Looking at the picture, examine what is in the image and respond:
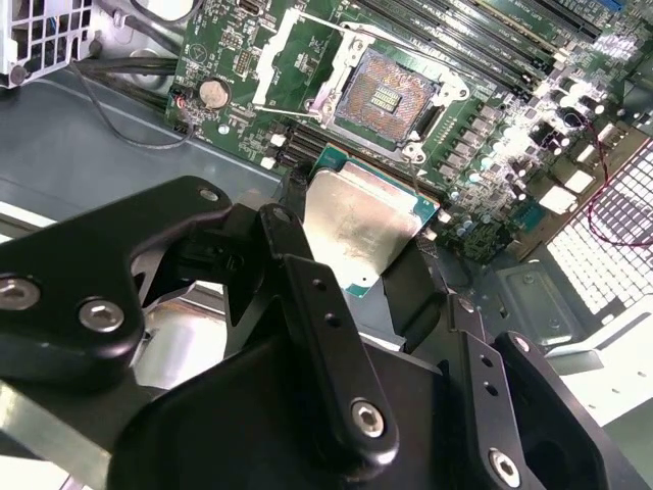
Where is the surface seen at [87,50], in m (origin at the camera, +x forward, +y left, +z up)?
(0.283, 0.168, 0.135)

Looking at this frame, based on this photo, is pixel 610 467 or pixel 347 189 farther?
pixel 347 189

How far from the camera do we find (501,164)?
31.8cm

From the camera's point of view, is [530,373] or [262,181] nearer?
[530,373]

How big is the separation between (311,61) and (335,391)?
26.0cm

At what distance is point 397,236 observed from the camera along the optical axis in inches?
5.92

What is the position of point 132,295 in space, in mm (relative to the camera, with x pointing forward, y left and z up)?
(69, 33, -9)

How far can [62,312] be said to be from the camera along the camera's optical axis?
0.198 ft

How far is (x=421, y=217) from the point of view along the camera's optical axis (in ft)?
0.506

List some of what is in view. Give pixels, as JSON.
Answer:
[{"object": "cpu cover", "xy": [274, 60]}]

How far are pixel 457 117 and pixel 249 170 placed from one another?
162 millimetres

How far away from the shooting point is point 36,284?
62 millimetres

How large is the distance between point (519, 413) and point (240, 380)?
0.248ft

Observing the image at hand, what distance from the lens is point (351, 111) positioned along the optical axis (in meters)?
0.295

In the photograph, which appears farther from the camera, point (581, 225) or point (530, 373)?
point (581, 225)

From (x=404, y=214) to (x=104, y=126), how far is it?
0.754ft

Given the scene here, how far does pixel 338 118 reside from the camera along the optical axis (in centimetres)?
30.0

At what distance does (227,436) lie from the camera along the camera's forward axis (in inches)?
2.33
